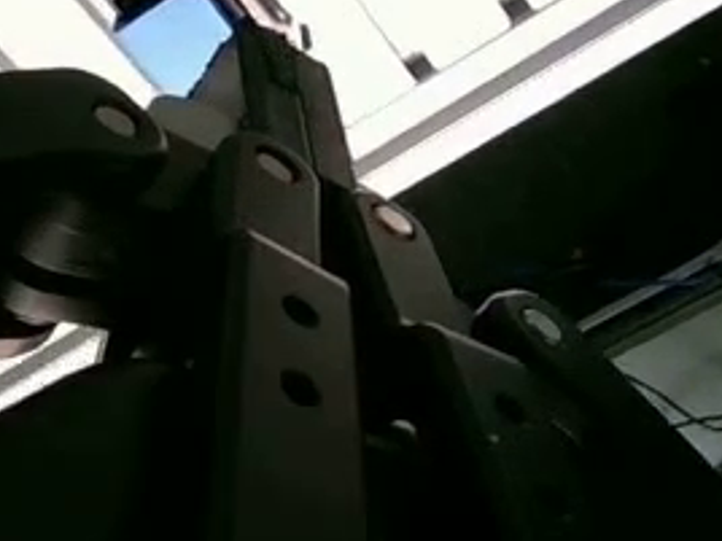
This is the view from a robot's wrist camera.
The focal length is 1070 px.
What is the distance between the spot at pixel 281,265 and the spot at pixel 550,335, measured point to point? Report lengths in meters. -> 0.036 metres
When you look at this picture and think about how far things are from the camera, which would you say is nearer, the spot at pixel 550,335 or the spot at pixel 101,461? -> the spot at pixel 101,461
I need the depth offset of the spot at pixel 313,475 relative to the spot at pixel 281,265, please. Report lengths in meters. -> -0.021 metres
